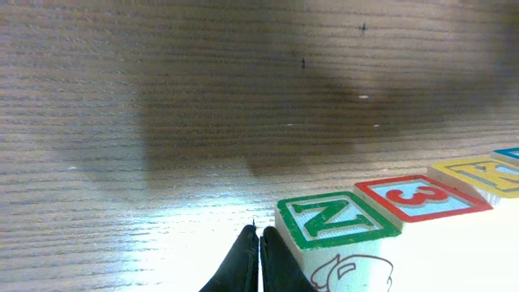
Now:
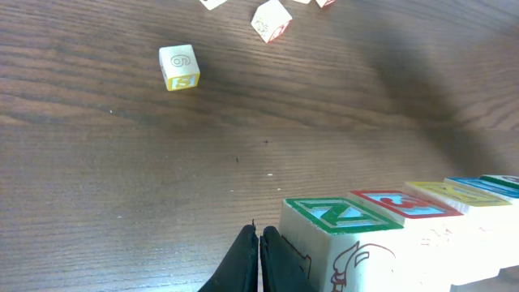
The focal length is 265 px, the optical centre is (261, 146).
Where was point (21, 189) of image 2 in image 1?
out of view
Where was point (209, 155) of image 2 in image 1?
[248, 49]
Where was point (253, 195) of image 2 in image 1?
[328, 135]
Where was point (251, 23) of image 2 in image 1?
out of view
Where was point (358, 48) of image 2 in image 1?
out of view
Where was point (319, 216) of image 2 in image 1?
on the gripper
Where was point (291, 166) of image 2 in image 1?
[404, 82]
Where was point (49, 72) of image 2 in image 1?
out of view
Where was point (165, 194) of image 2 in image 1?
[160, 126]
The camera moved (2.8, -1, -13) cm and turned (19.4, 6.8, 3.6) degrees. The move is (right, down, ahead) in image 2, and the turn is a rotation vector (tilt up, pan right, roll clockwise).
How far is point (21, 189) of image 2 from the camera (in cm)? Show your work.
Match in image 1: out of view, so can't triangulate
Estimated depth ≈ 20.5 cm
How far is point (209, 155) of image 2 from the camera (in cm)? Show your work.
Match in image 1: (248, 49)
Lens distortion: small
Corrected for the turn = (248, 49) rotated by (-19.4, -6.8, -3.6) degrees = (215, 144)
Parallax in y = 144 − 155 = -11 px
Pixels from centre = 144 − 146 = -2 px
Depth = (focal length × move down − pixels from centre × move ahead) / parallax = (265 × (-1) − (-2) × (-13)) / (-11) = (-265 − 26) / (-11) = -291 / (-11) = 26.5 cm
